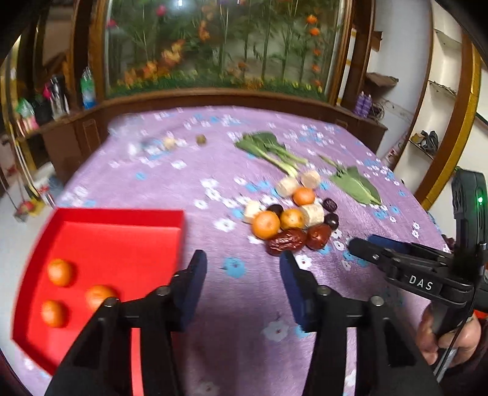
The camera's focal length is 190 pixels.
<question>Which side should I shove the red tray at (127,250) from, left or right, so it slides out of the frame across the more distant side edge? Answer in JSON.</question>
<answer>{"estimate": "left"}</answer>
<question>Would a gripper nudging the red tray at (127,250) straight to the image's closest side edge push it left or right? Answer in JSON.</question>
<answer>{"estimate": "left"}</answer>
